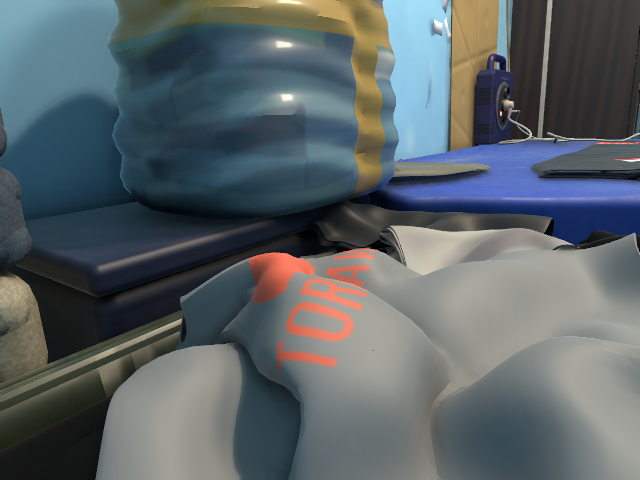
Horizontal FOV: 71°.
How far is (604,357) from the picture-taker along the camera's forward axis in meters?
0.154

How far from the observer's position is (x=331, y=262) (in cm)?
27.1

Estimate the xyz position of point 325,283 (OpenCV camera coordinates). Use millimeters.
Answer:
(3, 20, 207)

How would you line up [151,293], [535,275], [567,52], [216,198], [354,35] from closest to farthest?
[535,275] < [151,293] < [216,198] < [354,35] < [567,52]

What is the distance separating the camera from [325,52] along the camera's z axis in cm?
42.3

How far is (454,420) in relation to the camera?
0.556 ft

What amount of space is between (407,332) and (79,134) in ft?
1.640

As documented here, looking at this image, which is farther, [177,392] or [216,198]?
[216,198]

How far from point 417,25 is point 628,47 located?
937mm

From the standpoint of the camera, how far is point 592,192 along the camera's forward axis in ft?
1.688

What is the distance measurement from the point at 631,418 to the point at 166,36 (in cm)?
40.4

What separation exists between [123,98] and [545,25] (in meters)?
1.792

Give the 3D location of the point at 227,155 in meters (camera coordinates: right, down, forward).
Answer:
(-0.082, -0.075, 0.395)

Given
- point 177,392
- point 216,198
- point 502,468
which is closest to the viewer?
point 502,468

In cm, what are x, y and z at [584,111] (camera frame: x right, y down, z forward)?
(100.6, -48.9, 170.1)

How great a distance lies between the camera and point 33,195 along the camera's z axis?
502 millimetres

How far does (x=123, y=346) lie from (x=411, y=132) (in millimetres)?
1064

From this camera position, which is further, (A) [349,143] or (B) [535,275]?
(A) [349,143]

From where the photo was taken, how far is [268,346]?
0.608 ft

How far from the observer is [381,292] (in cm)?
25.1

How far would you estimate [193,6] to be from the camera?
1.208 ft

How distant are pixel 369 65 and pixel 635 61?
1579mm

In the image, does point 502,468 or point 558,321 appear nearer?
point 502,468
